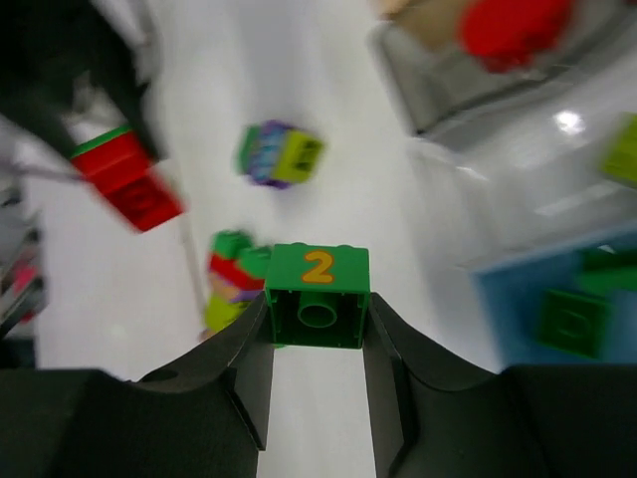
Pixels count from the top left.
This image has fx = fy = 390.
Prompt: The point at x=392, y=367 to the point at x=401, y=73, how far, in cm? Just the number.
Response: 22.2

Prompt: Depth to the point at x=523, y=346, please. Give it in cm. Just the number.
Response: 22.6

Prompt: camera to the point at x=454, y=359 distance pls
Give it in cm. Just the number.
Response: 8.2

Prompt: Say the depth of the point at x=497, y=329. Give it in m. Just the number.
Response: 0.196

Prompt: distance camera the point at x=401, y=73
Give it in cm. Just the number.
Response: 25.2

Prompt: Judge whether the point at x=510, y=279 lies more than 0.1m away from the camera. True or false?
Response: true

